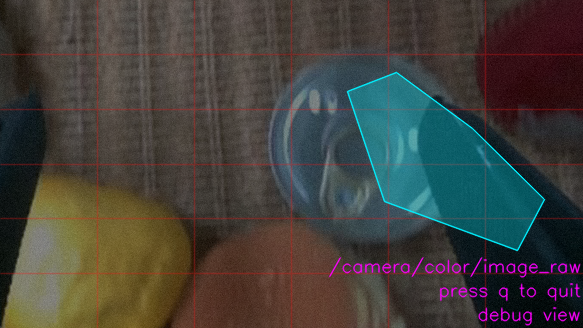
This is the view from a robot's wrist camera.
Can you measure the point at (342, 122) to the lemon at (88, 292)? 0.103 m
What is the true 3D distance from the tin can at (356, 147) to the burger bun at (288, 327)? 0.066 m
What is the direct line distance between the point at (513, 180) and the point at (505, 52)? 0.125 m
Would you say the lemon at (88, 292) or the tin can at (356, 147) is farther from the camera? The tin can
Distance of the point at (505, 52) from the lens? 0.218 m
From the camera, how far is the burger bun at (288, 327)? 0.173 m
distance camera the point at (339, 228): 0.197 m
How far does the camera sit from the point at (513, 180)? 0.108 m
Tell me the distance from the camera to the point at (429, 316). 0.234 m
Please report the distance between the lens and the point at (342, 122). 0.201 m
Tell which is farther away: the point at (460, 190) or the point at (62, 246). The point at (62, 246)
